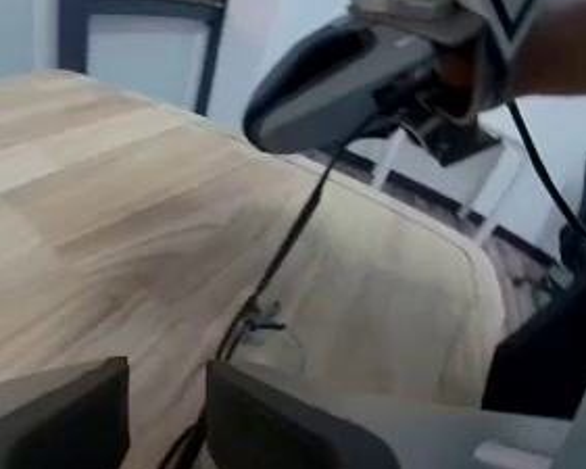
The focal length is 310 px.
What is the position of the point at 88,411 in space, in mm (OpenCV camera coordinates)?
(-48, 49, 64)

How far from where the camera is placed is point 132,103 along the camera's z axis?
1.364 feet

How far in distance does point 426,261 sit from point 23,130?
46.3 centimetres

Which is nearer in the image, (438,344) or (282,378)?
(282,378)

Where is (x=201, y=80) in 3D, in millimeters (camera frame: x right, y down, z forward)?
(-473, -890, 1628)

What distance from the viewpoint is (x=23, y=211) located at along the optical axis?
6.94 inches

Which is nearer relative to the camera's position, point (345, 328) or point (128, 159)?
point (345, 328)

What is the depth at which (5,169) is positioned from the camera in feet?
0.65

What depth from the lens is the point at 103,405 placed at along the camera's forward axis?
7.1 cm

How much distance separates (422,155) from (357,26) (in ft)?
8.32

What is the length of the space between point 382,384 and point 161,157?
28.5 cm

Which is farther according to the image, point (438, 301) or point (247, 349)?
point (438, 301)

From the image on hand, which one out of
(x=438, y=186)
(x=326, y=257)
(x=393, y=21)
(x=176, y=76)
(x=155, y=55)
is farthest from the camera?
(x=438, y=186)

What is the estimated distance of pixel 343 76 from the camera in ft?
0.54

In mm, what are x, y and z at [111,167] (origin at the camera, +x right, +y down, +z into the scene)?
(-170, -65, 262)

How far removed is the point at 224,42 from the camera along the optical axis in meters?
1.49

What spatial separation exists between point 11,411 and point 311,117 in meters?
0.17

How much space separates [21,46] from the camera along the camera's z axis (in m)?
0.60

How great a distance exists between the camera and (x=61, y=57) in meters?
0.72

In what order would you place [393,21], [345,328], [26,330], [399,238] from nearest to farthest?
[26,330]
[393,21]
[345,328]
[399,238]

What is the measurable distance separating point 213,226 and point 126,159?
12.8cm

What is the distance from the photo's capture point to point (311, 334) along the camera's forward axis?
0.669 feet

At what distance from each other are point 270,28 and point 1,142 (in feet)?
4.92
